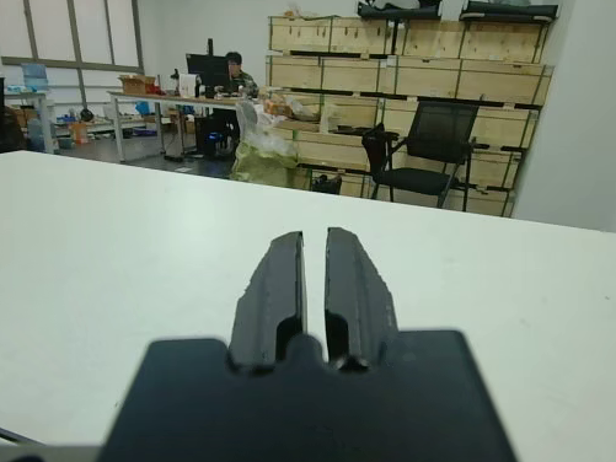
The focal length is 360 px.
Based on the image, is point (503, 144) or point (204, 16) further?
point (204, 16)

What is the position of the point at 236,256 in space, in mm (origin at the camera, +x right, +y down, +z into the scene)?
(-75, 27, 382)

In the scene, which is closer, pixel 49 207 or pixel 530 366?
pixel 530 366

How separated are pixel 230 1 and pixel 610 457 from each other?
5.15 meters

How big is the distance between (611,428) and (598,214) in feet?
8.17

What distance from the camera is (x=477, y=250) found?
425 millimetres

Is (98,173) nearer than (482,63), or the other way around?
(98,173)

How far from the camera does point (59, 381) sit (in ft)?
0.70

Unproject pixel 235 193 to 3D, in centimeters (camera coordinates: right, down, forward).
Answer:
(-11.7, -6.0, 59.7)

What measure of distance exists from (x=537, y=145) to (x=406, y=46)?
3.590 ft

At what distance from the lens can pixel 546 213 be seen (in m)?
2.26

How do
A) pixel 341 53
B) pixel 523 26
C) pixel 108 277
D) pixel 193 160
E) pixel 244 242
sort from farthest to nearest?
pixel 193 160, pixel 341 53, pixel 523 26, pixel 244 242, pixel 108 277

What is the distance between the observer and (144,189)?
587 millimetres

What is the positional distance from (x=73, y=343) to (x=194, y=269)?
123 millimetres

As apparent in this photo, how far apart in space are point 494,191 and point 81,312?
2.62m

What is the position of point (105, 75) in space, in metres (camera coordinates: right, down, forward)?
(-2.643, -2.022, 4.923)

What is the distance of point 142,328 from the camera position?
0.860ft

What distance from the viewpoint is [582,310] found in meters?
0.31

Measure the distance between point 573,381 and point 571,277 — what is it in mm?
180

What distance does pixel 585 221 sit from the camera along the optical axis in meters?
2.17

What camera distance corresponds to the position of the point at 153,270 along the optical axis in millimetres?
346

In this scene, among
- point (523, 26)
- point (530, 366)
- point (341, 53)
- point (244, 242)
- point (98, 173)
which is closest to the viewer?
point (530, 366)

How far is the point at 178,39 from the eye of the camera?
4901mm
